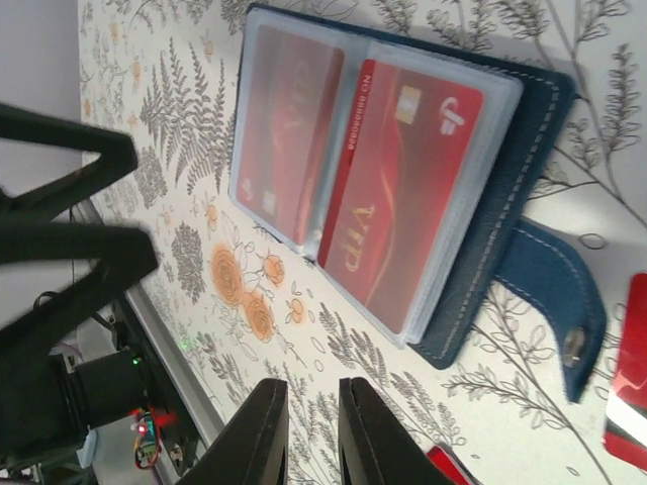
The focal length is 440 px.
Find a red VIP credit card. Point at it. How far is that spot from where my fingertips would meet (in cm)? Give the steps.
Where the fingertips would meet: pixel (319, 400), depth ~ 9.5 cm
Red VIP credit card: pixel (294, 66), depth ~ 17.8 cm
Ahead = object depth - fingertip depth = 17.8 - 9.5 = 8.3 cm
Right of the fingertips ~ -0.8 cm
Down from the fingertips ~ -10.8 cm
Total distance = sqrt(ahead**2 + right**2 + down**2) = sqrt(8.3**2 + (-0.8)**2 + (-10.8)**2) = 13.6 cm
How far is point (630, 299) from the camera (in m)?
0.11
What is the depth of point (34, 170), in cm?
55.1
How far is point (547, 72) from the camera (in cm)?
11.6
